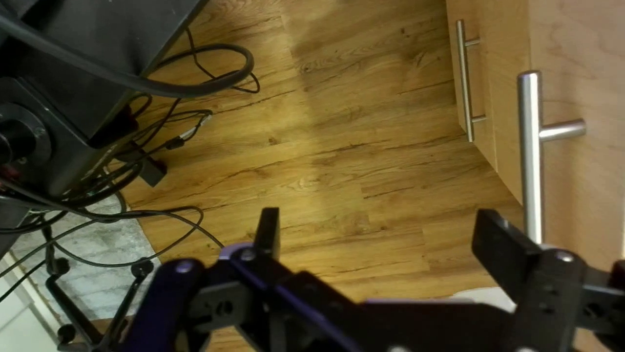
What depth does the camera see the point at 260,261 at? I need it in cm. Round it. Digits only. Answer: 11
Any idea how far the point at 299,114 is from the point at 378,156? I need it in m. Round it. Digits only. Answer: 0.25
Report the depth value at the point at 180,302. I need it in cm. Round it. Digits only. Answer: 9
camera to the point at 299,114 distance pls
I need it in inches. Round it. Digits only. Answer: 39
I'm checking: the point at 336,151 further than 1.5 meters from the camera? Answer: Nope
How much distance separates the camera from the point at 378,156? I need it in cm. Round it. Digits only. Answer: 101
